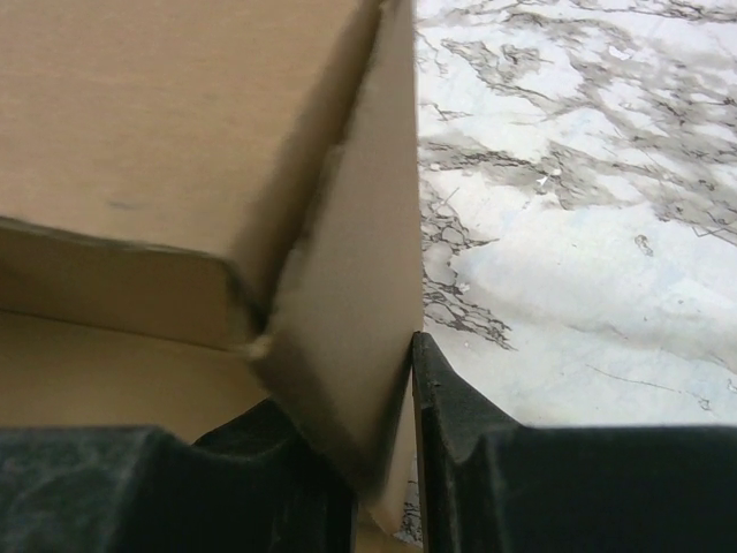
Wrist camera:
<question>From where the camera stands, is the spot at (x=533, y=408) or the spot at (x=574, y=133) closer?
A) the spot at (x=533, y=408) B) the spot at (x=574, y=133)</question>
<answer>A</answer>
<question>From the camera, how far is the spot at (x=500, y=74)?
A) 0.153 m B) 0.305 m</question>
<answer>B</answer>
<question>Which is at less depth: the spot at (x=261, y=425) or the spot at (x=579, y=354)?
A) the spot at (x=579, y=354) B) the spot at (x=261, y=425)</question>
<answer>B</answer>
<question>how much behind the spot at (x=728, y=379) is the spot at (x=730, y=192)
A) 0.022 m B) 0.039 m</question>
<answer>B</answer>
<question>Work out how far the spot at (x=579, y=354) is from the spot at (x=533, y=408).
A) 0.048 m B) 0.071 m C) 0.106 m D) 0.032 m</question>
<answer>D</answer>
